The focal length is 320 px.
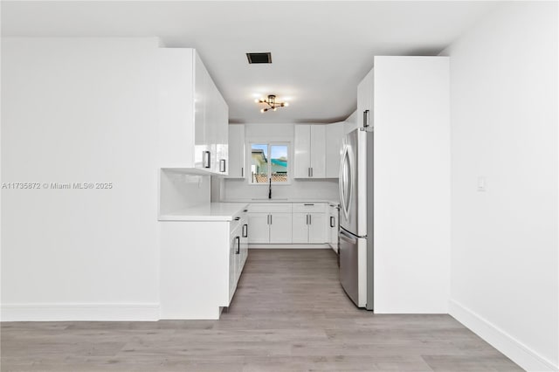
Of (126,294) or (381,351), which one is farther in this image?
(126,294)

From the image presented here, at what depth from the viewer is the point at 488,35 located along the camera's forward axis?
2369mm

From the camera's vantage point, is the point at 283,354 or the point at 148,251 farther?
the point at 148,251

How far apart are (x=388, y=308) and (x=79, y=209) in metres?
2.80

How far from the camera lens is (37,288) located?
106 inches

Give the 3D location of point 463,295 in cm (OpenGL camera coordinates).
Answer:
(152, -91, -266)

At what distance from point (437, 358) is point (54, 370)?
2.40m

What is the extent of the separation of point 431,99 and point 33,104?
3438mm

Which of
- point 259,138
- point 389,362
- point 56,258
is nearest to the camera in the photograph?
point 389,362

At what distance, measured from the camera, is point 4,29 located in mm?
2580

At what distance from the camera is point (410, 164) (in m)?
2.86

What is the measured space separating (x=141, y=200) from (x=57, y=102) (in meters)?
1.09

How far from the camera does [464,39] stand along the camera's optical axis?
267 centimetres

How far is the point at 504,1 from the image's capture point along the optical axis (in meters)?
2.19

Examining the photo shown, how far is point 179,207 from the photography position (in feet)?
10.8

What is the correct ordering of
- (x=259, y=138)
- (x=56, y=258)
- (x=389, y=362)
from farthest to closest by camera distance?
(x=259, y=138), (x=56, y=258), (x=389, y=362)

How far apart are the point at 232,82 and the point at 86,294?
2726mm

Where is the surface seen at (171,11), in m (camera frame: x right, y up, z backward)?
(-0.80, 1.28, -2.37)

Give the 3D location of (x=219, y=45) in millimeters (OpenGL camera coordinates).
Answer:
(-548, 1283, -2939)

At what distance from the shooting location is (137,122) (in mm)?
2730

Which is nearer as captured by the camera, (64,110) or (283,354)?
(283,354)

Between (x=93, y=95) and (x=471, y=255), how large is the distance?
3382 millimetres

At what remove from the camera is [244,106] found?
509 cm
